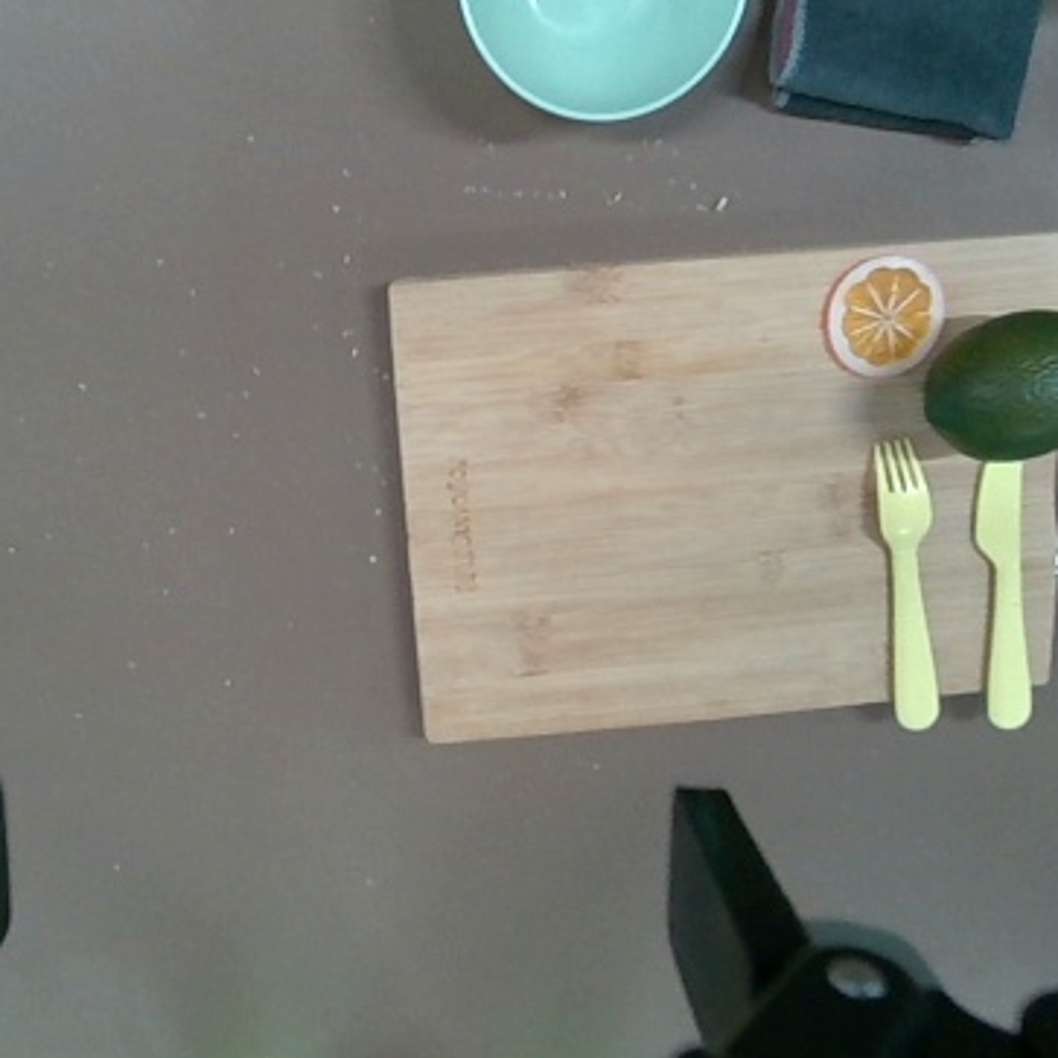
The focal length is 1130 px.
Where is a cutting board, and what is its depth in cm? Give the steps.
Location: (645, 546)
Endpoints: (731, 258), (767, 712)
Span in the image = √((767 - 731)² + (712 - 258)²) = 455 px
Actual span ≈ 23.6 cm
Depth = focal length · actual span / span in the image = 1130 · 23.6 / 455 = 58.6 cm
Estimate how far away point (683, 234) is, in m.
0.533
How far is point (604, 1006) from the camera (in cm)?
63.8
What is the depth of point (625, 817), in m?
0.608
